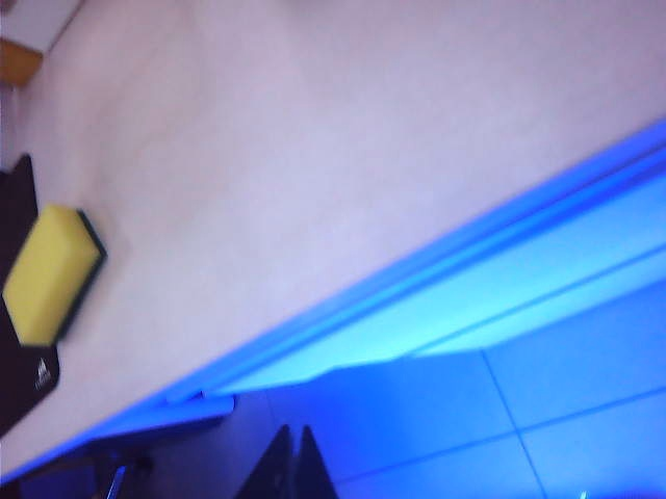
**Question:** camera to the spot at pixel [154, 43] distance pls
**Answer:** roughly 38.3 cm

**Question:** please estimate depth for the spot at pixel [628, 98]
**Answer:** roughly 17.4 cm

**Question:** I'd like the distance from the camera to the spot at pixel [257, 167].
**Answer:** roughly 29.1 cm

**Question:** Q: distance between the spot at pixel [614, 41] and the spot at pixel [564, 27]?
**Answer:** roughly 2.1 cm

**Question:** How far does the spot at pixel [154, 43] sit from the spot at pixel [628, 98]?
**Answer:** roughly 34.7 cm

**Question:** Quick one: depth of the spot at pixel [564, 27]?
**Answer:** roughly 19.1 cm

